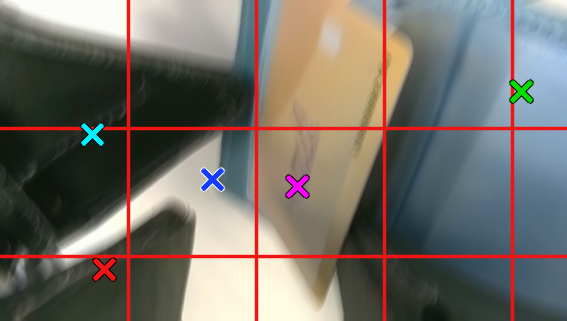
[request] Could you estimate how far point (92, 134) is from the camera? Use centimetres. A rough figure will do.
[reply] roughly 15 centimetres
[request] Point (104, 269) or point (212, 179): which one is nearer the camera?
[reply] point (104, 269)
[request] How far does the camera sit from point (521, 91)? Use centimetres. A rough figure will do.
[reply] roughly 10 centimetres
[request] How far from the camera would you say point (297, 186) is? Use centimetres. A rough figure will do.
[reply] roughly 14 centimetres
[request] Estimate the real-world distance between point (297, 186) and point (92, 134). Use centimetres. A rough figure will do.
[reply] roughly 7 centimetres
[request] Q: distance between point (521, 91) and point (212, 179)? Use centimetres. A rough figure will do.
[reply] roughly 14 centimetres
